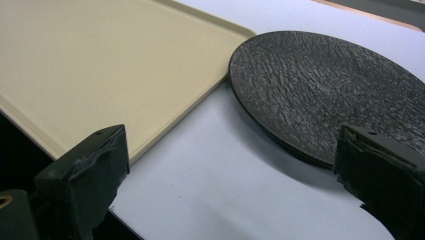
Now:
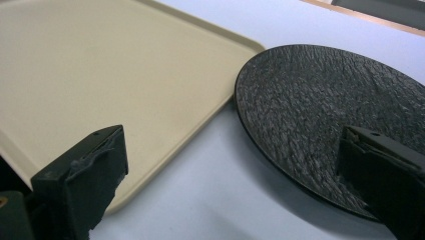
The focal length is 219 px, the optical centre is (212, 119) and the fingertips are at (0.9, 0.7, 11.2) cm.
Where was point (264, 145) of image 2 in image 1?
[256, 114]
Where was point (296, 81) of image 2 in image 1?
[285, 63]
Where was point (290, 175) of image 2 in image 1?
[280, 138]
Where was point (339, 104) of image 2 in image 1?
[324, 83]
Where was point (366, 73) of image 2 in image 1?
[349, 56]
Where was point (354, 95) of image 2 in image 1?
[338, 75]
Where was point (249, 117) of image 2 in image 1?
[242, 91]
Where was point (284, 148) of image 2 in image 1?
[273, 117]
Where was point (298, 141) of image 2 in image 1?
[287, 113]
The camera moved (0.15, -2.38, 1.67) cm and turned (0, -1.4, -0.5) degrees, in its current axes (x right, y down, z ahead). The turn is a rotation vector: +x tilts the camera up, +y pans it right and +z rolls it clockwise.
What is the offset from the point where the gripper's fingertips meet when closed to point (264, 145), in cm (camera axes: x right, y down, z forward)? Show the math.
Same point in image 1: (256, 114)
Lens distortion: small
Corrected for the turn = (256, 114) rotated by (0, 1.4, 0.5) degrees = (262, 114)
Shift in y = 114 - 145 = -31 px
Pixels from centre = 114 - 119 = -5 px
Depth = (focal length × move down - pixels from centre × move ahead) / shift = (219 × (-2.38) - (-5) × 1.67) / (-31) = (-521.22 - (-8.35)) / (-31) = -512.87 / (-31) = 16.5 cm
Right of the camera = (x - centre x) × depth / focal length = (264 - 212) × 16.5 / 219 = 3.9 cm
Down from the camera = (y - centre y) × depth / focal length = (145 - 119) × 16.5 / 219 = 2.0 cm
From the fingertips = (right, down, depth) - fingertips = (3.9, 2.0, 16.5) - (0.9, 0.7, 11.2) = (3.0, 1.3, 5.3) cm
Between the fingers? no
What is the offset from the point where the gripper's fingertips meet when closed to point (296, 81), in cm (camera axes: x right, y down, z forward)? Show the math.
Same point in image 1: (285, 63)
Lens distortion: small
Corrected for the turn = (285, 63) rotated by (0, 1.4, 0.5) degrees = (291, 63)
Shift in y = 63 - 81 = -18 px
Pixels from centre = 63 - 119 = -56 px
Depth = (focal length × move down - pixels from centre × move ahead) / shift = (219 × (-2.38) - (-56) × 1.67) / (-18) = (-521.22 - (-93.52)) / (-18) = -427.7 / (-18) = 23.8 cm
Right of the camera = (x - centre x) × depth / focal length = (296 - 212) × 23.8 / 219 = 9.1 cm
Down from the camera = (y - centre y) × depth / focal length = (81 - 119) × 23.8 / 219 = -4.1 cm
From the fingertips = (right, down, depth) - fingertips = (9.1, -4.1, 23.8) - (0.9, 0.7, 11.2) = (8.2, -4.8, 12.6) cm
Between the fingers? no
